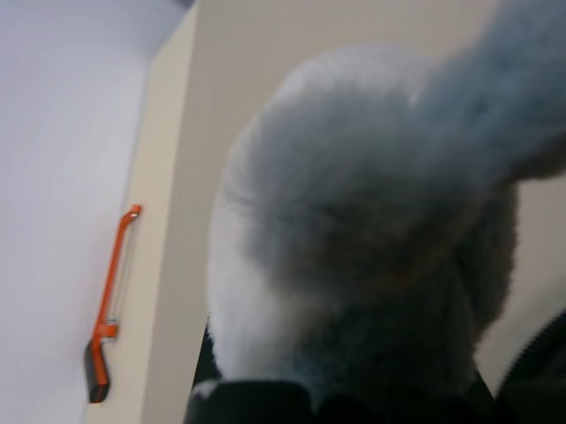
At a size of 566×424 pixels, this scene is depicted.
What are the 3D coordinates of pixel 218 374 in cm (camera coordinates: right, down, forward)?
(-1.4, 3.6, 7.6)

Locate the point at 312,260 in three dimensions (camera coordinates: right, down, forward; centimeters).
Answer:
(0.6, 0.9, 6.9)

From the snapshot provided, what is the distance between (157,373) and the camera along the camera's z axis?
1.145 ft

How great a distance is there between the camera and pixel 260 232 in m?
0.073

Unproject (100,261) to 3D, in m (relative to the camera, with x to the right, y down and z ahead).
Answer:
(-0.293, 0.077, 0.556)

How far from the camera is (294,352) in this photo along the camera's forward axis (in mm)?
70

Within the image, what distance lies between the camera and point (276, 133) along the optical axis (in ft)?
0.239

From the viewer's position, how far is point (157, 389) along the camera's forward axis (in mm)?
342

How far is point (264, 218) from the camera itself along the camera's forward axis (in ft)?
0.238

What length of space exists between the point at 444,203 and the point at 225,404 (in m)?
0.052

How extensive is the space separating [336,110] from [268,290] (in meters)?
0.039

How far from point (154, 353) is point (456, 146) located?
1.230 ft

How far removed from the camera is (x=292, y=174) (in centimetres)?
7.1

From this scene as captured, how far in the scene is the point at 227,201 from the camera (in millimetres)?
78

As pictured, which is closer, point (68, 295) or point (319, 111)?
point (319, 111)

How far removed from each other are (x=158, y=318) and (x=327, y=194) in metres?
0.352

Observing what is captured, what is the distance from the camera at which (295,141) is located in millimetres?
71

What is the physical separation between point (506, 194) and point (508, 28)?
0.030m

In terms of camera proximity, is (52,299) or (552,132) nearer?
(552,132)

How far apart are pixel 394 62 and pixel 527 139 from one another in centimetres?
3.2

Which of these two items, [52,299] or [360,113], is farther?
[52,299]
